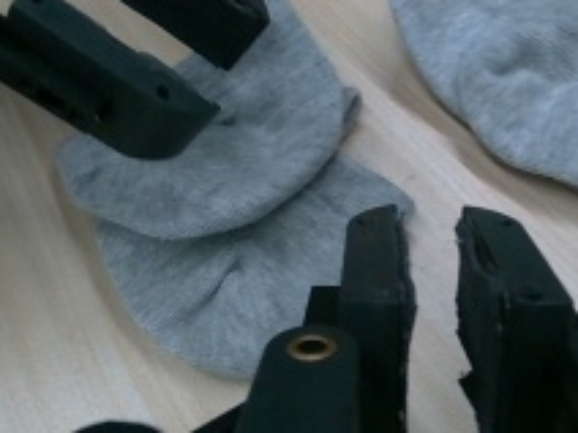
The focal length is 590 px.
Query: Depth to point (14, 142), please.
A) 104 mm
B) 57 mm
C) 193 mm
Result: C
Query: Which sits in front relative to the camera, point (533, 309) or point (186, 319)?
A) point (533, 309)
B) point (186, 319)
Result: A
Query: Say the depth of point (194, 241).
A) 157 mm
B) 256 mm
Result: A
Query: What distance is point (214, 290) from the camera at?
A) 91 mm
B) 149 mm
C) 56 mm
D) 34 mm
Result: B
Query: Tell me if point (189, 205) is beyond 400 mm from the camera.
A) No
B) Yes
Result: A
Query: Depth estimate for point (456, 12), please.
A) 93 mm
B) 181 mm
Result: B
